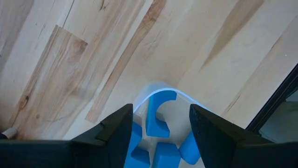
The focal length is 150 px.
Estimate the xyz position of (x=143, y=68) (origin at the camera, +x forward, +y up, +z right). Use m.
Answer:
(0.209, 0.023, -0.009)

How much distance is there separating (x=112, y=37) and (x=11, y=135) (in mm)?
196

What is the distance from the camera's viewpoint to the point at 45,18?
18.4cm

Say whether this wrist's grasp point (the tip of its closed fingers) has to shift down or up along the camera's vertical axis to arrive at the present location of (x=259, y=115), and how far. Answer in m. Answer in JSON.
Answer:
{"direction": "down", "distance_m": 0.029}

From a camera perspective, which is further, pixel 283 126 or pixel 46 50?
pixel 283 126

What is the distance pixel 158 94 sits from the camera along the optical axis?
18.5 cm

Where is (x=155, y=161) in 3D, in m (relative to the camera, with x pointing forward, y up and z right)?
(0.215, -0.109, 0.008)

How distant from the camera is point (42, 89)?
0.668 feet

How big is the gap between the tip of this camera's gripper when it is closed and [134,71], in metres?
0.11

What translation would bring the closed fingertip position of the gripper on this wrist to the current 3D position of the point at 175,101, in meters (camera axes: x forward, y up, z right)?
(0.114, -0.005, 0.027)

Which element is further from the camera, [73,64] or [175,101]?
[175,101]

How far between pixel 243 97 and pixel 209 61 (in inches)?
3.30

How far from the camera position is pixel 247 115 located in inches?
9.45

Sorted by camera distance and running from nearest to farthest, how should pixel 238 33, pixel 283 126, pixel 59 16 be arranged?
pixel 59 16 → pixel 238 33 → pixel 283 126

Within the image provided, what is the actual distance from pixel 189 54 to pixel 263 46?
110mm

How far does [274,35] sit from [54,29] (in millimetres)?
300

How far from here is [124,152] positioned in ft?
0.27

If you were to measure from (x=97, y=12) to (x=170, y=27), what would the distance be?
0.10 metres

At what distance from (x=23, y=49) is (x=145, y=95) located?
167 millimetres

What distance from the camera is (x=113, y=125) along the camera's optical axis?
71mm

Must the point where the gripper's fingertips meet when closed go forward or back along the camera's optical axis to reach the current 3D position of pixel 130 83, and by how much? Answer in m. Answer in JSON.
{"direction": "forward", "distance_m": 0.103}

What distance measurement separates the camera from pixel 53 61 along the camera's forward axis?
19.7 cm

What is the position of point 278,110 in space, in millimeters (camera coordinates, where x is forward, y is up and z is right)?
(242, -40, 208)

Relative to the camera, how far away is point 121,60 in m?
0.20

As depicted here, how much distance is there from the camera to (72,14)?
18.6 centimetres

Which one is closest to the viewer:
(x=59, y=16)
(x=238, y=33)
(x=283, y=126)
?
(x=59, y=16)

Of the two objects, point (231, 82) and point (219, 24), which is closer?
point (219, 24)
